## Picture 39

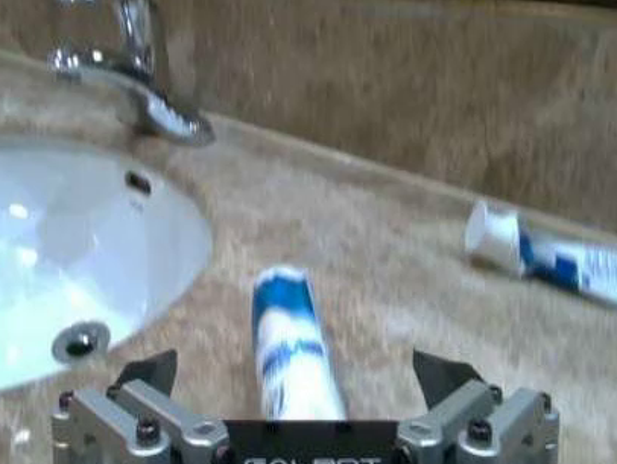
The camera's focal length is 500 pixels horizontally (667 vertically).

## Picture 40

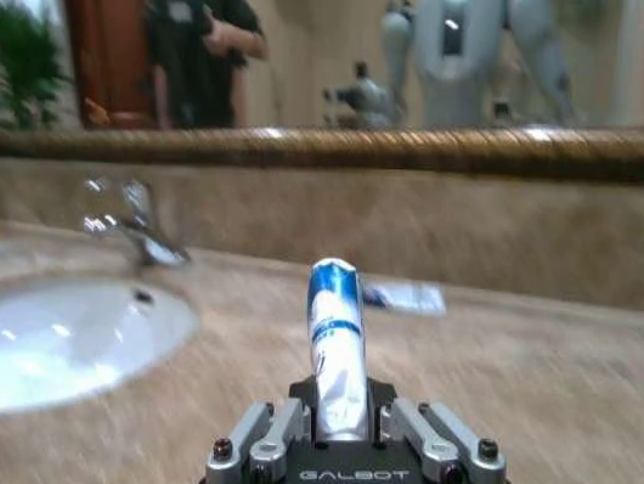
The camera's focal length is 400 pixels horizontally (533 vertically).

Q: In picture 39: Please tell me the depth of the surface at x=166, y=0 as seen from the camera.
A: Depth: 63.5 cm.
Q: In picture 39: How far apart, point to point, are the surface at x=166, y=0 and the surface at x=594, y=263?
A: Best guess: 53.8 cm.
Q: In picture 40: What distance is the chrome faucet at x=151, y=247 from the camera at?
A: 71.0 cm, roughly.
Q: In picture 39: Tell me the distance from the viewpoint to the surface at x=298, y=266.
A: I'd say 36.9 cm.
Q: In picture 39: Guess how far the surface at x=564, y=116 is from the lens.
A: The surface at x=564, y=116 sits about 40.8 cm away.
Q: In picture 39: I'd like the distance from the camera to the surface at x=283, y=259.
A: The surface at x=283, y=259 sits about 37.6 cm away.
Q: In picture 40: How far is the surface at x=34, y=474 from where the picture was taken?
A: The camera is 30.6 cm from the surface at x=34, y=474.
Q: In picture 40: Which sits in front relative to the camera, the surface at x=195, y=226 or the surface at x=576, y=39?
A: The surface at x=195, y=226 is closer to the camera.
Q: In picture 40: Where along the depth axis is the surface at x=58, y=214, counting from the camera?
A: I'd say 99.6 cm.
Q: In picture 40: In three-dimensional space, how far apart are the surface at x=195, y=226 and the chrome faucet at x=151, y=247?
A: Roughly 9.8 cm in a straight line.
